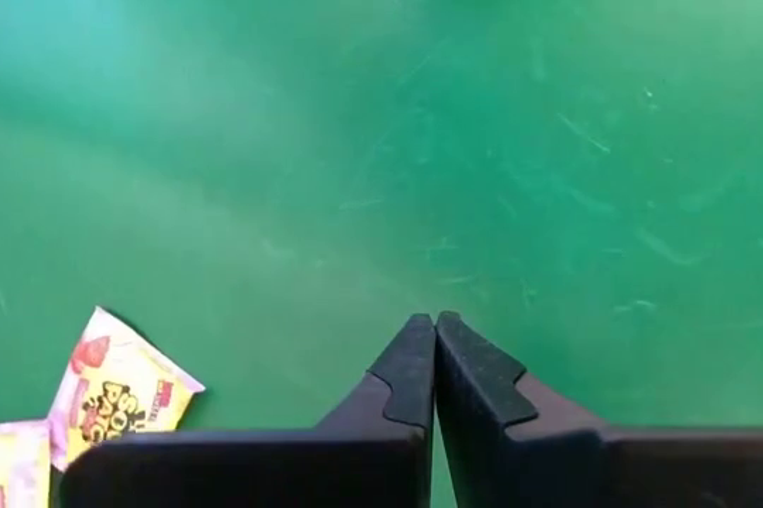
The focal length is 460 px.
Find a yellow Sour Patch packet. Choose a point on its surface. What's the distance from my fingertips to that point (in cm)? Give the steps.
Where the fingertips would meet: at (435, 333), depth ≈ 10.9 cm
Yellow Sour Patch packet: at (125, 392), depth ≈ 21.9 cm
Ahead = object depth − fingertip depth = 21.9 − 10.9 = 11.0 cm
Right of the fingertips ≈ -13.8 cm
Down from the fingertips ≈ 4.8 cm
Total distance = √(ahead² + right² + down²) = √(11.0² + (-13.8)² + 4.8²) = 18.3 cm
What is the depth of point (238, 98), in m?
0.249
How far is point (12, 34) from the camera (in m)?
0.307
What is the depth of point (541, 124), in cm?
20.4
